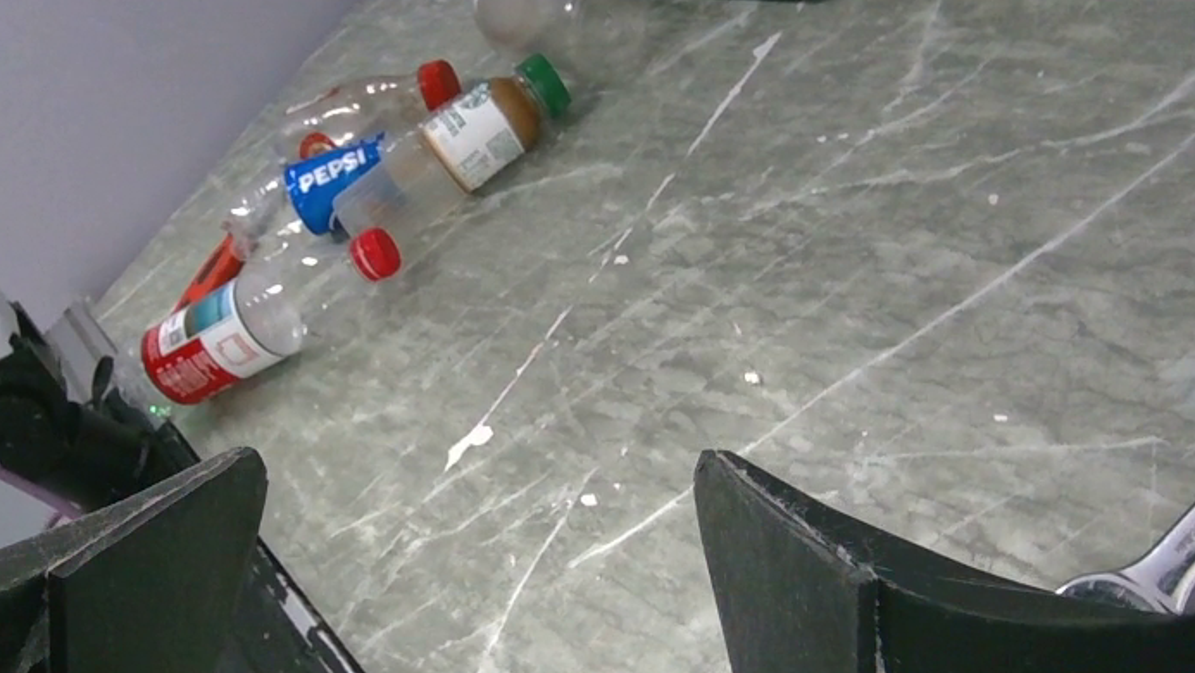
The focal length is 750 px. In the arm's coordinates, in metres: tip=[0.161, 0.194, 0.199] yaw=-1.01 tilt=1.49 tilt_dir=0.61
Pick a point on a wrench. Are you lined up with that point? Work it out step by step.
Wrench: pixel (1152, 585)
Where the gripper would land, going straight down: (741, 668)
Error right in the picture ≈ 0.134 m
Error up in the picture ≈ 0.010 m
Picture right, in the arm's axes = (cos(yaw), sin(yaw)) = (cos(-1.01), sin(-1.01)) = (0.532, -0.847)
Picture up, in the arm's axes = (-sin(yaw), cos(yaw)) = (0.847, 0.532)
Move = error right · picture right + error up · picture up = 0.134 · (0.532, -0.847) + 0.010 · (0.847, 0.532) = (0.080, -0.108) m
Goal = tip + move = (0.161, 0.194) + (0.080, -0.108) = (0.241, 0.086) m
Length of the move = √(0.080² + (-0.108)²) = 0.134 m
Lined up (within 0.02 m)? 0.134 ≥ 0.02, so no
